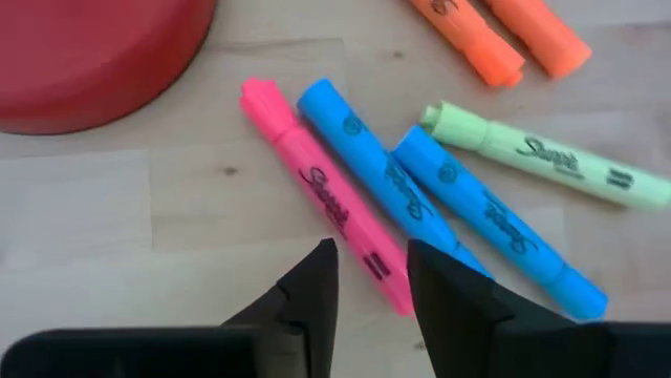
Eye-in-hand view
If the camera were pointing due north, would the pink marker at 327,188 be west or east of the blue marker at 430,163?
=> west
If the pink marker at 327,188 is going to bump into the blue marker at 430,163 by moving sideways, it has to move which way in the picture, left or right?
=> right
If this image were split down the middle into two tiles, which tile would hold the pale green marker at 611,180, right or left?
=> right
Rotate the picture 90 degrees anticlockwise: which edge, bottom or top, is the pale green marker at 611,180 now closer to?
=> top
